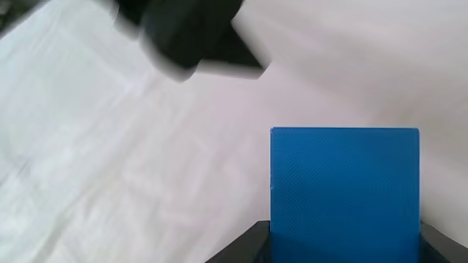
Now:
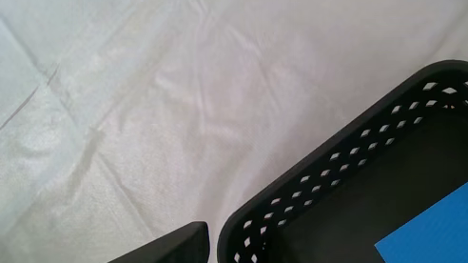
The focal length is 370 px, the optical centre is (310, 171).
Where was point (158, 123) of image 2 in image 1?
[121, 211]
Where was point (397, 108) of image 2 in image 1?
moved
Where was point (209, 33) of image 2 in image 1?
[172, 136]
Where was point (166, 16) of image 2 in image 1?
[135, 120]
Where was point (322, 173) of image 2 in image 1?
hidden
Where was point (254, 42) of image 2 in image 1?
[209, 145]
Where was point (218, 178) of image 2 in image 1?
[173, 260]
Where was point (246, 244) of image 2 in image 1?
out of view
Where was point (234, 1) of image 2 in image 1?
[194, 110]
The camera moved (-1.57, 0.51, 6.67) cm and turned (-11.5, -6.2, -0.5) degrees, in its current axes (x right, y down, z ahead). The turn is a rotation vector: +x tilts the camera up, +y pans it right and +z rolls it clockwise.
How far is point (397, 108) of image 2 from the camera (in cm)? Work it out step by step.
In image 1: it moved, so can't triangulate
Depth ~ 23.3 cm
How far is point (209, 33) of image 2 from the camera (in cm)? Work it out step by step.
In image 1: (172, 136)
Lens distortion: small
Corrected for the turn = (172, 136) rotated by (11.5, 6.2, 0.5) degrees = (212, 60)
Shift in y = 60 - 33 = 27 px
Pixels from centre = 60 - 171 = -111 px
Depth = (focal length * move down - pixels from centre * move ahead) / shift = (370 * 0.51 - (-111) * 6.67) / 27 = (188.7 - (-740.37)) / 27 = 929.07 / 27 = 34.4 cm
